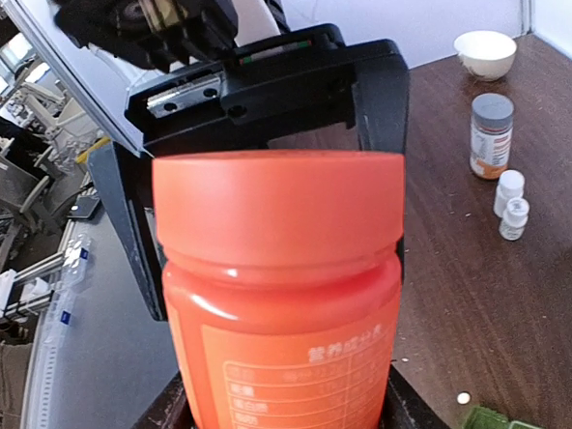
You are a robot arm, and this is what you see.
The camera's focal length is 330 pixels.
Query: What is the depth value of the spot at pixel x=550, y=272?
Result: 284 millimetres
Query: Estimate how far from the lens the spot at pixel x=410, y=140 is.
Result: 482 millimetres
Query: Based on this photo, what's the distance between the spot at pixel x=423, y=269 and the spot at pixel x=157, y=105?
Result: 334 millimetres
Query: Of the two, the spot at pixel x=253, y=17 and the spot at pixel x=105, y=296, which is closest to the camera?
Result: the spot at pixel x=253, y=17
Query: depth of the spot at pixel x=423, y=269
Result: 359 millimetres
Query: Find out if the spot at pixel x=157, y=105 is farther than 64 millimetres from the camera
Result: yes
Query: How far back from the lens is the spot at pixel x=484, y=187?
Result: 382 millimetres
